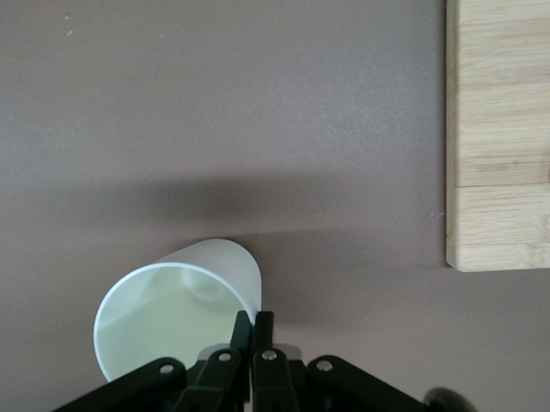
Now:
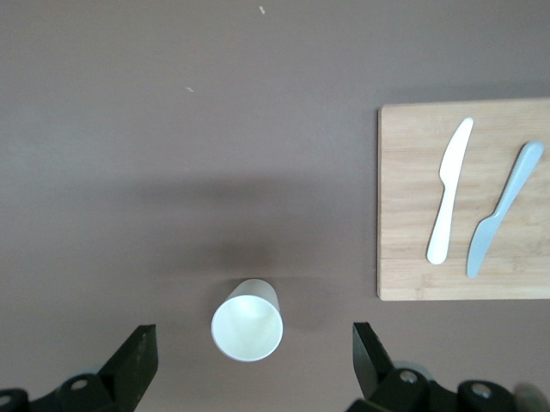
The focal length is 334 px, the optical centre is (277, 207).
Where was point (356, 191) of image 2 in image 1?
[404, 58]
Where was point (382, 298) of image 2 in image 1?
[461, 267]
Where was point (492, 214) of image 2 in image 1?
out of view
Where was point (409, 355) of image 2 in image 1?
[508, 373]
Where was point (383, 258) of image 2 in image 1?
[463, 186]
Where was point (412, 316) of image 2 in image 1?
[513, 299]
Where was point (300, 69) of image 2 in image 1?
out of view
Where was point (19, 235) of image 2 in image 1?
out of view
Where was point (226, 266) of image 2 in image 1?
[163, 218]
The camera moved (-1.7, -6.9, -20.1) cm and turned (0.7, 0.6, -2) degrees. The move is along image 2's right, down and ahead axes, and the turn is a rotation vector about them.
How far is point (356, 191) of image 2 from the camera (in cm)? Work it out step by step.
Match in image 1: (404, 58)
Lens distortion: small
Corrected for the turn = (404, 58) rotated by (-0.7, -0.6, 2) degrees = (404, 68)
Parallax in y = 68 − 191 = -123 px
Pixels from centre = 68 − 207 = -139 px
Depth = (focal length × move down − pixels from centre × move ahead) ÷ parallax = (334 × (-6.9) − (-139) × (-20.1)) ÷ (-123) = (-2304.6 − 2793.9) ÷ (-123) = -5098.5 ÷ (-123) = 41.5 cm
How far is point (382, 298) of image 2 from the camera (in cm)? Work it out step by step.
Match in image 1: (461, 267)
Lens distortion: small
Corrected for the turn = (461, 267) rotated by (-0.7, -0.6, 2) degrees = (455, 277)
Parallax in x = 455 − 382 = 73 px
Pixels from centre = 455 − 277 = 178 px
Depth = (focal length × move right − pixels from centre × move ahead) ÷ parallax = (334 × (-1.7) − 178 × (-20.1)) ÷ 73 = (-567.8 − (-3577.8)) ÷ 73 = 3010 ÷ 73 = 41.2 cm
